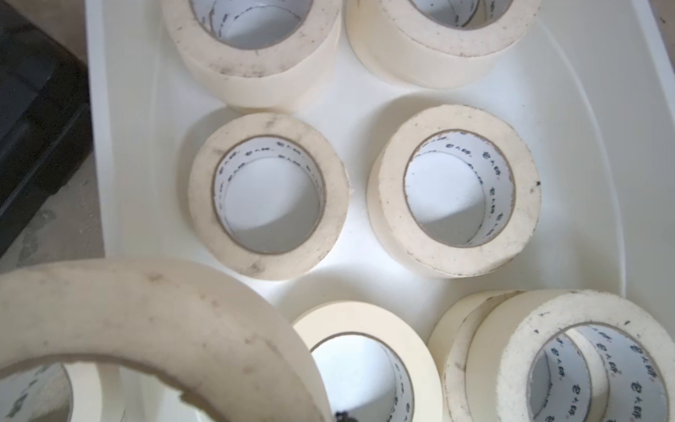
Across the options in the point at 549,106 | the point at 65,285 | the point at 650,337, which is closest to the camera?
the point at 65,285

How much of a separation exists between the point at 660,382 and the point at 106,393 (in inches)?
13.38

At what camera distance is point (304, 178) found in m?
0.283

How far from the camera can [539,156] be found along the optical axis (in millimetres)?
306

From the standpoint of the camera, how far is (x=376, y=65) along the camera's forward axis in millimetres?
288

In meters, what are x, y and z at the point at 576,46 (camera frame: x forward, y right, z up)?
(0.274, 0.166, 0.107)

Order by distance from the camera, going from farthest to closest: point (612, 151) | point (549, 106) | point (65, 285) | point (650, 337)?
point (549, 106) → point (612, 151) → point (650, 337) → point (65, 285)

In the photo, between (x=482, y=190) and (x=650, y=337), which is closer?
(x=650, y=337)

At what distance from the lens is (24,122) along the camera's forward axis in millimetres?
202

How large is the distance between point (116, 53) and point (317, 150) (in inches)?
5.36

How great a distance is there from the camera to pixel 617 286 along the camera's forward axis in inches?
10.14

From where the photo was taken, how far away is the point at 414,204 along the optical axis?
0.948ft

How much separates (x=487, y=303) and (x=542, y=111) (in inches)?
6.22

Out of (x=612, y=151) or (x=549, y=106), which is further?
(x=549, y=106)

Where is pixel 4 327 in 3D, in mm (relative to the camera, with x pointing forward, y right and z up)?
(61, -66, -22)

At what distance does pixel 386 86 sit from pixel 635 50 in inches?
6.15

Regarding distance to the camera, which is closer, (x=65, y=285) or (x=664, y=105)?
(x=65, y=285)

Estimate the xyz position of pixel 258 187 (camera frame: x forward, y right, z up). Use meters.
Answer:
(0.277, -0.066, 0.017)

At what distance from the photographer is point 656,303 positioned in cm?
23.6

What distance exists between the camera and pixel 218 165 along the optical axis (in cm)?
23.9

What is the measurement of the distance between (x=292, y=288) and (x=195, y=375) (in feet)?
0.657

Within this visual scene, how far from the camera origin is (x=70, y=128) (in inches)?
9.14

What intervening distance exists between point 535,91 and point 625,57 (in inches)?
2.58
